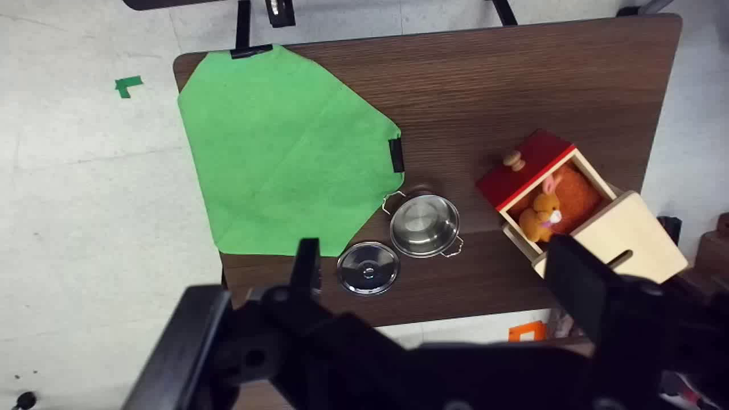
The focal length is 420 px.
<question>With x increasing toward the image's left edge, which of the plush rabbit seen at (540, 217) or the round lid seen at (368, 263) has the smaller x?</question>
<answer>The plush rabbit</answer>
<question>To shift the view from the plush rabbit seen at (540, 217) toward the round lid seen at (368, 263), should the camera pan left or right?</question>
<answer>Left</answer>
